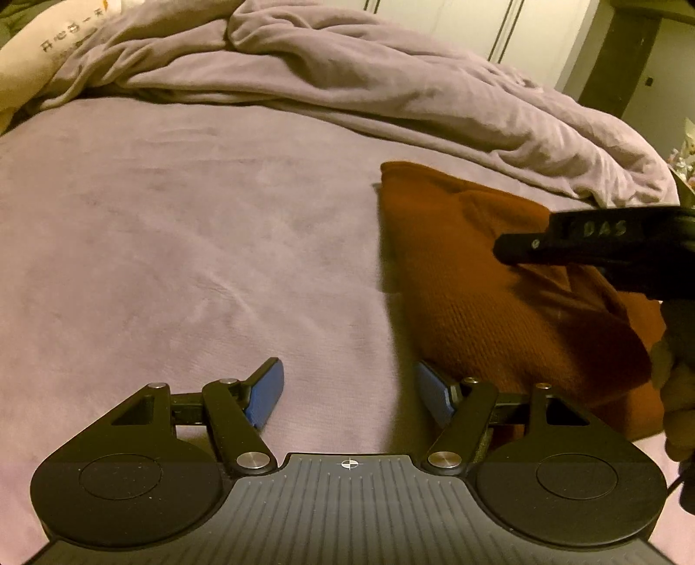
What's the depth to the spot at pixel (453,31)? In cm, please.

Approx. 143.0 cm.

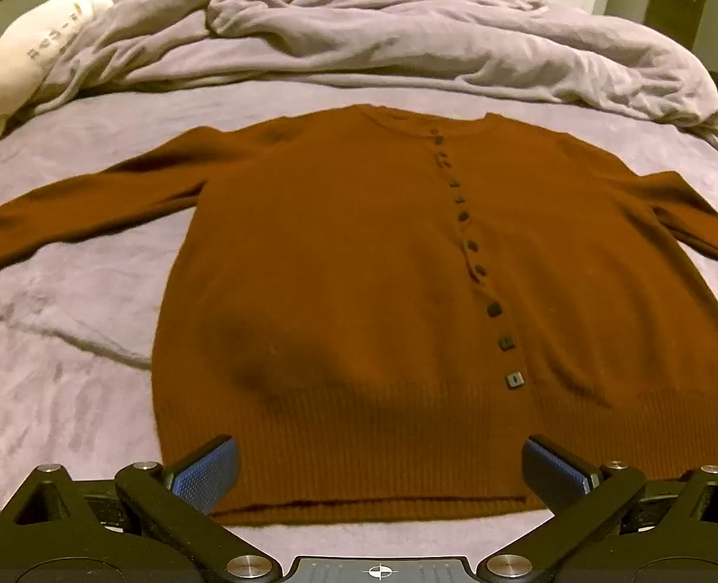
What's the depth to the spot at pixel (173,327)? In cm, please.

Approx. 28.6 cm.

